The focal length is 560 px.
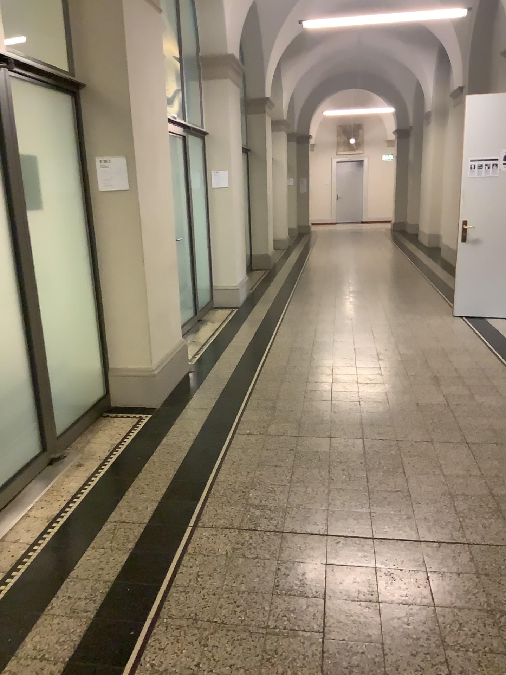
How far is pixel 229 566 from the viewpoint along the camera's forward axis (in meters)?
2.31

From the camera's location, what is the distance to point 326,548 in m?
2.40

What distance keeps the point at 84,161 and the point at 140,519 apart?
7.62 feet

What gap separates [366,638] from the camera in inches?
75.6

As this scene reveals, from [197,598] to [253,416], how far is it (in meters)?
1.75

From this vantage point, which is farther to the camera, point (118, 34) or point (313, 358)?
point (313, 358)

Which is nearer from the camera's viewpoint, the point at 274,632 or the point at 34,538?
the point at 274,632

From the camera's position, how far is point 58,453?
3.28 meters

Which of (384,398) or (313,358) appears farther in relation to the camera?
(313,358)

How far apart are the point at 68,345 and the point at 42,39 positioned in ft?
6.50

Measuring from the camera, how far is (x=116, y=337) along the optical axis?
13.2 feet

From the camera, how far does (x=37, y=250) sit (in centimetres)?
309

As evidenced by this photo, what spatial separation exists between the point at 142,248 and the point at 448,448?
2.34 metres

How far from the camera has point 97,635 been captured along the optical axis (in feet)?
6.45

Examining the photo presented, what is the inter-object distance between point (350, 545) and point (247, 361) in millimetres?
2654

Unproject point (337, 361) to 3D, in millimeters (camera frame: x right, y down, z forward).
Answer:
(741, 270, 4855)

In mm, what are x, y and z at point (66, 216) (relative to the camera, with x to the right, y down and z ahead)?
(-1153, -705, 3469)

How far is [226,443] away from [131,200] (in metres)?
1.74

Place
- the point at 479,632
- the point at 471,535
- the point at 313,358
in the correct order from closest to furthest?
1. the point at 479,632
2. the point at 471,535
3. the point at 313,358

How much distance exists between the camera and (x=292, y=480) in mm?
2982

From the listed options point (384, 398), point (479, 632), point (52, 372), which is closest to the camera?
point (479, 632)

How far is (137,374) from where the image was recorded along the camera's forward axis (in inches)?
158

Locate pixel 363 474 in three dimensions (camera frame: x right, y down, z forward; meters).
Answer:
(0.60, 0.78, 3.00)
